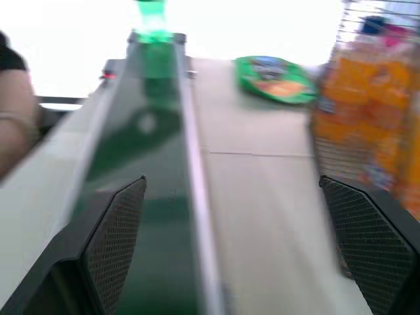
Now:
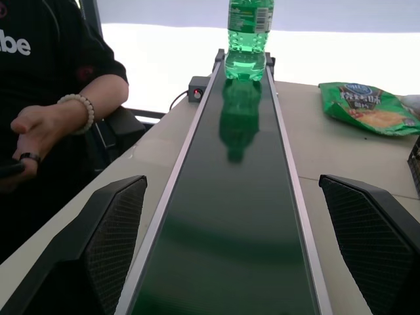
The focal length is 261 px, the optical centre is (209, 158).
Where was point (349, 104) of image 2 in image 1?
[259, 76]
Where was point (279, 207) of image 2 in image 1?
[180, 188]
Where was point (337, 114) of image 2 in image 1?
[248, 87]
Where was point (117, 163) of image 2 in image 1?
[31, 163]
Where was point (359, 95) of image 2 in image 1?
[267, 67]
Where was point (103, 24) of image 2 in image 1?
out of view
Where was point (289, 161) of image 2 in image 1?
[192, 144]
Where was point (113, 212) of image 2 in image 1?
on the gripper
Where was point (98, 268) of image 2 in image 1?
on the gripper
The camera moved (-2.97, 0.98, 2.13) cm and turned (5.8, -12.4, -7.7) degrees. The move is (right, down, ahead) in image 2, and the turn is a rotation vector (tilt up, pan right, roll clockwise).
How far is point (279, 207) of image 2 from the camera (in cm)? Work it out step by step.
Match in image 1: (180, 188)
Lens distortion: small
Without the rotation = (180, 188) rotated by (-5.8, 12.4, 7.7) degrees = (231, 215)
Disparity in x = 231 - 279 = -48 px
Pixels from centre = 231 - 209 = 22 px
Depth = (focal length · move right - pixels from centre · move ahead) / disparity = (261 · (-2.97) - 22 · 2.13) / (-48) = (-775.17 - 46.86) / (-48) = -822.03 / (-48) = 17.1 cm
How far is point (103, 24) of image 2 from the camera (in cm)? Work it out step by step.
Match in image 1: out of view, so can't triangulate
Depth ≈ 89.2 cm
